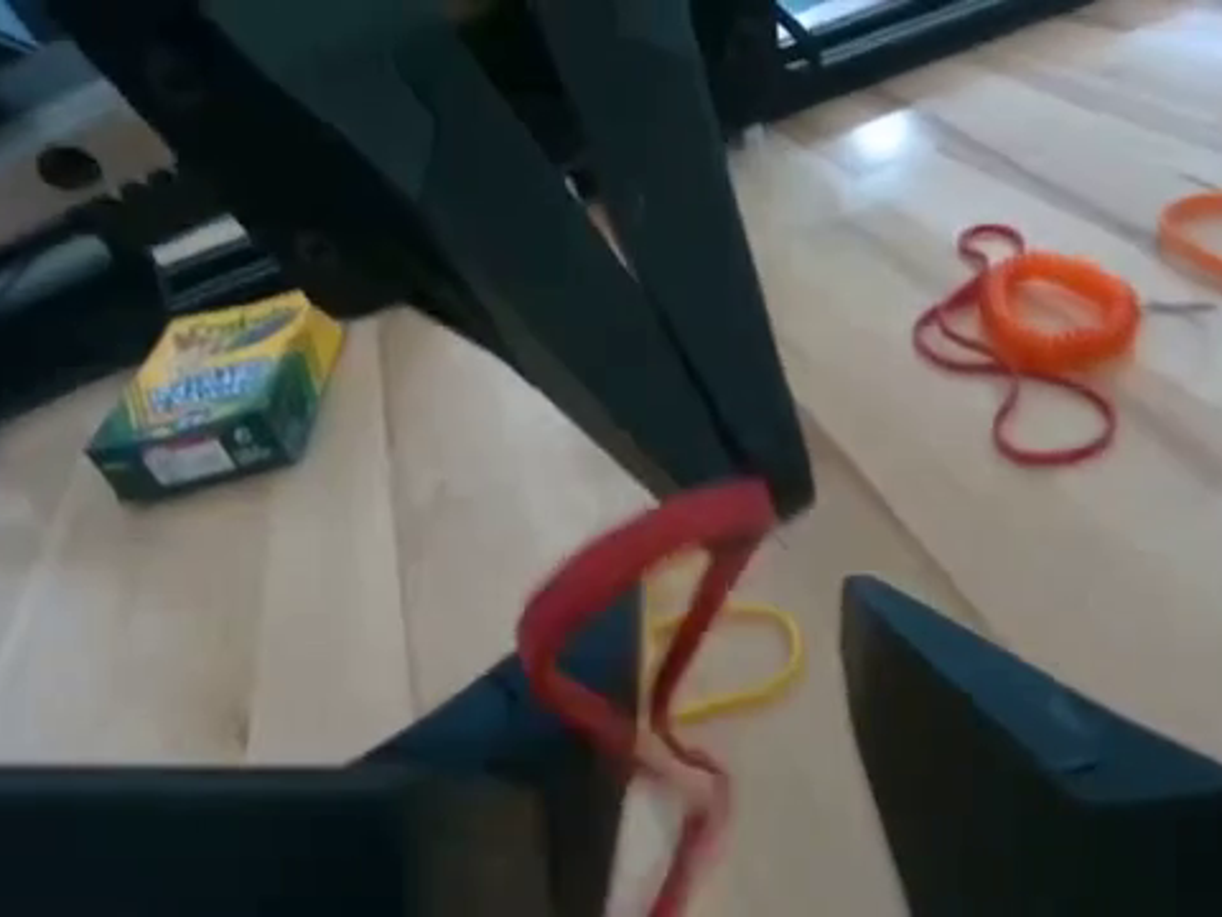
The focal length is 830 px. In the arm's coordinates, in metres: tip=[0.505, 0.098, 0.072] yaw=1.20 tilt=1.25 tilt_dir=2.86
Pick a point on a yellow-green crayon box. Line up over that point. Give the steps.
Yellow-green crayon box: at (210, 424)
Where the gripper would land: (761, 603)
Offset right in the picture: about -0.205 m
Offset up in the picture: about 0.170 m
Picture right, in the arm's axes = (cos(yaw), sin(yaw)) = (cos(1.20), sin(1.20)) = (0.362, 0.932)
Picture up, in the arm's axes = (-sin(yaw), cos(yaw)) = (-0.932, 0.362)
Move = offset right * picture right + offset up * picture up = -0.205 * (0.362, 0.932) + 0.170 * (-0.932, 0.362) = (-0.233, -0.130) m
Target = tip + move = (0.505, 0.098) + (-0.233, -0.130) = (0.272, -0.032) m
Length of the move = sqrt((-0.233)^2 + (-0.130)^2) = 0.267 m
Lined up already (within 0.02 m)? 0.267 >= 0.02, so no
